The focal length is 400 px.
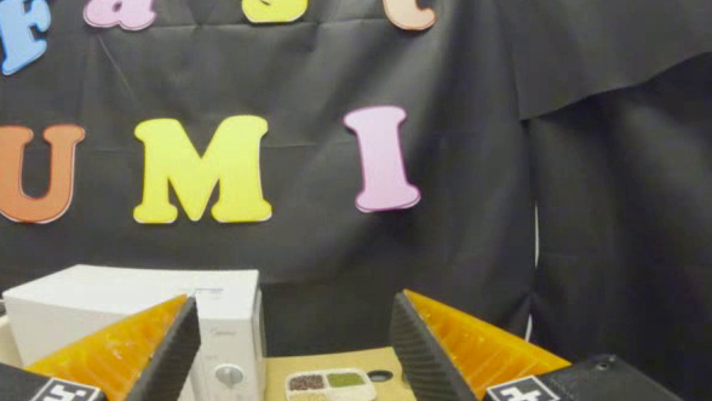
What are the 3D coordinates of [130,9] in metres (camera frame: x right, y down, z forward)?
(-0.628, -0.611, 0.835)

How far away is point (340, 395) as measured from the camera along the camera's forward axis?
0.659 meters

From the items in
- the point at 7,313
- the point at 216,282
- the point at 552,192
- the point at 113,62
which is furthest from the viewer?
the point at 552,192

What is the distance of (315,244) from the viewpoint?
3.207 feet

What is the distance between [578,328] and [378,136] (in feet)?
2.753

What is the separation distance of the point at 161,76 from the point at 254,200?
45.8 centimetres

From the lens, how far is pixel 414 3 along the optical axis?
105.4 cm

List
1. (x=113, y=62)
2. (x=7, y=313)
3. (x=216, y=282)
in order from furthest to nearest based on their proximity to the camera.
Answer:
(x=113, y=62) > (x=216, y=282) > (x=7, y=313)

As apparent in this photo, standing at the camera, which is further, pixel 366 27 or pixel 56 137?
pixel 366 27

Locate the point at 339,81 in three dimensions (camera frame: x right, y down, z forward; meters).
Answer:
(-0.037, -0.361, 0.999)

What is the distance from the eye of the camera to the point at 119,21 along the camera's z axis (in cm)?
82.6

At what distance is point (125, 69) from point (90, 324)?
0.776 metres

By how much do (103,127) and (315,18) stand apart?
27.24 inches

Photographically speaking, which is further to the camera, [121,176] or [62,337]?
[121,176]

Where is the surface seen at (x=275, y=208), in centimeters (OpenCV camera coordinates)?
(-20.1, 2.6, 96.3)

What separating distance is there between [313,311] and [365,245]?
0.239 metres

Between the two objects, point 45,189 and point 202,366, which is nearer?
point 202,366

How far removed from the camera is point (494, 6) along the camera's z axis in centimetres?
109.2

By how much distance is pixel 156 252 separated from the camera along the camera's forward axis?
2.881 ft

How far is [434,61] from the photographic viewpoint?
3.418ft

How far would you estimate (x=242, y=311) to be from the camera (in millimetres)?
529

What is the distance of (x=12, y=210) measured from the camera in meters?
0.741

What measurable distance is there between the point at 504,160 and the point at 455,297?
459mm
